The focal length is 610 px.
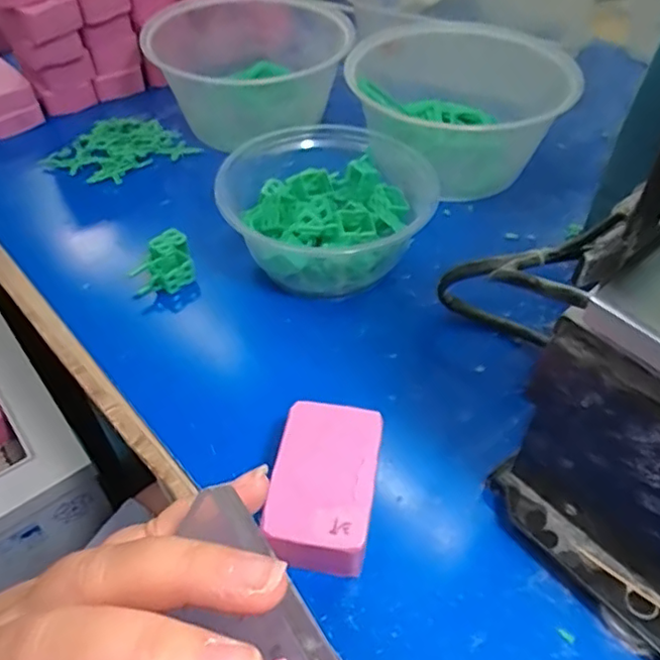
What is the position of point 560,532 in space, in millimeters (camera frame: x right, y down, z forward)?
(103, 90, 272)

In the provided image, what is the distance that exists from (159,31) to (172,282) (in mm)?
256

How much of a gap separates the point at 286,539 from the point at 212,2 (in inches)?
18.69

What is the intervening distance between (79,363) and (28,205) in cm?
18.7

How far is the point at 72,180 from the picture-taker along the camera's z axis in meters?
0.487

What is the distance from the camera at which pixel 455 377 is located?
13.84 inches

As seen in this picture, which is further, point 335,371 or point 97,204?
point 97,204

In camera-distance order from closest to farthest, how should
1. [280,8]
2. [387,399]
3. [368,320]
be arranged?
[387,399] < [368,320] < [280,8]

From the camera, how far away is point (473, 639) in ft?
0.839

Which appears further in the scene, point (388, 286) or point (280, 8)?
point (280, 8)

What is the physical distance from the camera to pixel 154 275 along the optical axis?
1.281 ft

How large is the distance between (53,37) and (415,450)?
442 mm

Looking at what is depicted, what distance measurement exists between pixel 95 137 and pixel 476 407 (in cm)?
38.6

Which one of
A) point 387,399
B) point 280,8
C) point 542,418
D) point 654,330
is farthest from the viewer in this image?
point 280,8

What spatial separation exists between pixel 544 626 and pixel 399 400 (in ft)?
0.428

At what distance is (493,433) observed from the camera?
1.072 ft

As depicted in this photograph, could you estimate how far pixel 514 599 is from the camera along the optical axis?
0.267m

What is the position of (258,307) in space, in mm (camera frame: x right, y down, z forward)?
(-46, -15, 393)

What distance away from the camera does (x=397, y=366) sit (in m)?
0.357

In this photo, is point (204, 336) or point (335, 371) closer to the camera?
point (335, 371)

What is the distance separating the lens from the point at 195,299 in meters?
0.408

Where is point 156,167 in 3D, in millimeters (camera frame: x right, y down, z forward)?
(-140, -132, 494)

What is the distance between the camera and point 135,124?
0.525 metres
